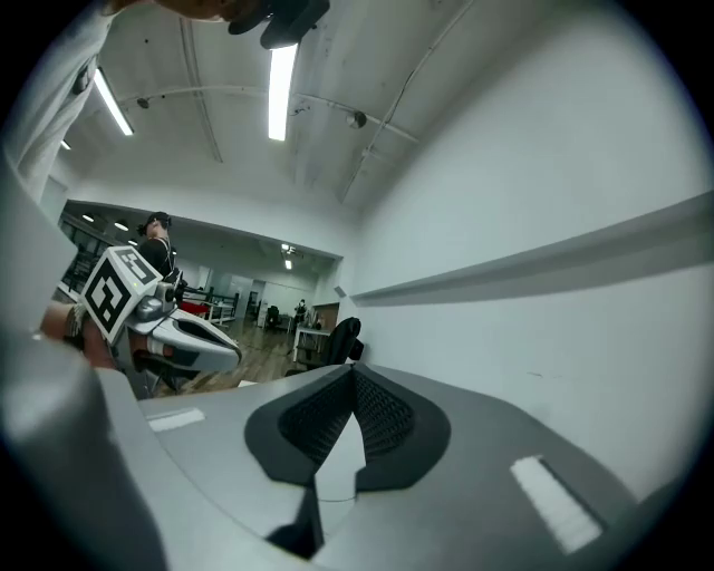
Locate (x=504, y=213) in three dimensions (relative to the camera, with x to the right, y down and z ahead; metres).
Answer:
(0.699, -0.327, 0.610)

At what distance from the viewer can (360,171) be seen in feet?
7.203

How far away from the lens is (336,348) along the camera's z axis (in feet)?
5.632

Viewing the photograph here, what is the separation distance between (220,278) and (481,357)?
6.692 m

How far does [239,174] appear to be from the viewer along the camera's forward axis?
7.627ft

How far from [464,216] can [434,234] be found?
26.0cm

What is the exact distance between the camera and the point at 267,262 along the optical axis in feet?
17.178

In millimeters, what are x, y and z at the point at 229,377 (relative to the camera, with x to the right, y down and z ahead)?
(-1838, 1365, 1863)

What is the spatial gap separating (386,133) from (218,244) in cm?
601.0

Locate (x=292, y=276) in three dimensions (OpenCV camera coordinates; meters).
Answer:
(-2.193, -0.218, 5.466)

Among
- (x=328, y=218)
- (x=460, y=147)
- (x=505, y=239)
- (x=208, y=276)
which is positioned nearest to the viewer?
(x=505, y=239)

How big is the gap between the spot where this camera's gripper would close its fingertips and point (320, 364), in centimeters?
153.1

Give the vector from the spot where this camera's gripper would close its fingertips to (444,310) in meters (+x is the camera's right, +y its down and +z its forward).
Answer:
(0.608, 0.142, 0.967)

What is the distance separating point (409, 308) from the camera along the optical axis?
4.770 feet

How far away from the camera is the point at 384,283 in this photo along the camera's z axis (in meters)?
1.673

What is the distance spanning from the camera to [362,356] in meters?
2.145

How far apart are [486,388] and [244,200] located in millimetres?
3633

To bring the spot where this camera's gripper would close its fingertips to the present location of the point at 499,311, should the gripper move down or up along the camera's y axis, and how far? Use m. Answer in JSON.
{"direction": "down", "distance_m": 0.098}

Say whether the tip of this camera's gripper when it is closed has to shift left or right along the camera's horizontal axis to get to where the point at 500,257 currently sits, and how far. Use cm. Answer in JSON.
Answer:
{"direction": "right", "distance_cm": 65.3}

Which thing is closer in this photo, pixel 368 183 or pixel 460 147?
pixel 460 147

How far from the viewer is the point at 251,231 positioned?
7.708 feet

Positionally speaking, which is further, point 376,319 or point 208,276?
point 208,276

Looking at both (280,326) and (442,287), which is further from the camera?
(280,326)

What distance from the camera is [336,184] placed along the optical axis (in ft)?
8.879

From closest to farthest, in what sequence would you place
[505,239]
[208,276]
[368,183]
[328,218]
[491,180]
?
[505,239]
[491,180]
[368,183]
[328,218]
[208,276]

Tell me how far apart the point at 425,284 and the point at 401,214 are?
0.796m

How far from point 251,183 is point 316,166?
121.1cm
